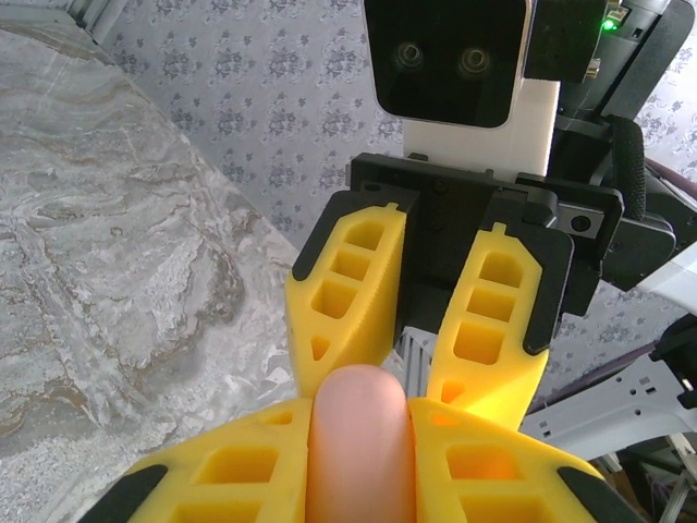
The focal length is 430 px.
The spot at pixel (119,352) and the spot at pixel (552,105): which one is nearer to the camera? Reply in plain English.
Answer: The spot at pixel (552,105) is closer to the camera.
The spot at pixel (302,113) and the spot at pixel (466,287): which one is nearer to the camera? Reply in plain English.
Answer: The spot at pixel (466,287) is closer to the camera.
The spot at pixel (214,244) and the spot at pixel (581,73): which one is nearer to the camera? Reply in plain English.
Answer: The spot at pixel (581,73) is closer to the camera.
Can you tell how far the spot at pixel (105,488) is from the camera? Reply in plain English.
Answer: Roughly 305 millimeters.
